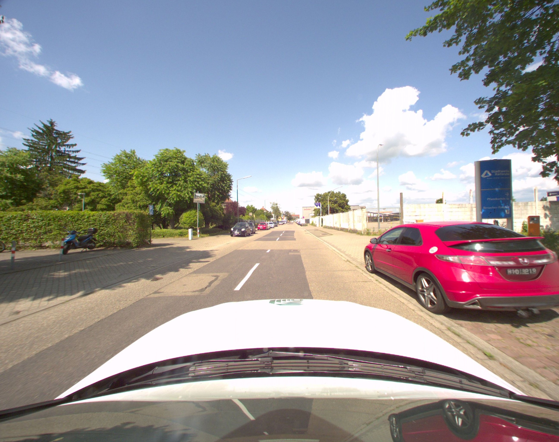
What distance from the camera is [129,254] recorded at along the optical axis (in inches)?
399

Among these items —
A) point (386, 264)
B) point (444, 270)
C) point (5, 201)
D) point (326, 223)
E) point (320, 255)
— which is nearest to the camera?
point (444, 270)

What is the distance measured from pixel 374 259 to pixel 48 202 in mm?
30954

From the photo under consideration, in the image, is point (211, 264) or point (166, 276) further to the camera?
point (211, 264)

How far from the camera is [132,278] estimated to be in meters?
6.00

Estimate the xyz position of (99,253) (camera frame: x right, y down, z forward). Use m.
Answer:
(-9.18, 1.64, 10.47)

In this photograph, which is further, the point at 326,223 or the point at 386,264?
the point at 326,223

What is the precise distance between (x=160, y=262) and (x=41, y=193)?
2569 centimetres

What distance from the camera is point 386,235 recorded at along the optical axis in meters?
5.37

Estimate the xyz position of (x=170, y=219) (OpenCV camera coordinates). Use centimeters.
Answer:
(-1196, -1, 2210)

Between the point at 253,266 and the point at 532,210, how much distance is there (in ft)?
71.1

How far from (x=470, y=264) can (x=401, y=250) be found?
4.30 feet

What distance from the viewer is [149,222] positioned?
42.8 feet

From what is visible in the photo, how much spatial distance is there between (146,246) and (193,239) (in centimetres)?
576

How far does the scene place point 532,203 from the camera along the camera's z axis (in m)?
15.7

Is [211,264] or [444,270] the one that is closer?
[444,270]

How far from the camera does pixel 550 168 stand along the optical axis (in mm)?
6649

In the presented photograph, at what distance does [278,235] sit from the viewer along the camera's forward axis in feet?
71.0

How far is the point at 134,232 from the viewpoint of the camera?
1210 cm

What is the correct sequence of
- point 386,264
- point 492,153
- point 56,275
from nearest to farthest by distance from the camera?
point 386,264 → point 492,153 → point 56,275

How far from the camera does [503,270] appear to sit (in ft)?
9.49

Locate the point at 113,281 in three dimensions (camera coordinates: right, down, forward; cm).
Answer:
(-467, 169, 577)

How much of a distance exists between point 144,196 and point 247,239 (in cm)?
1254
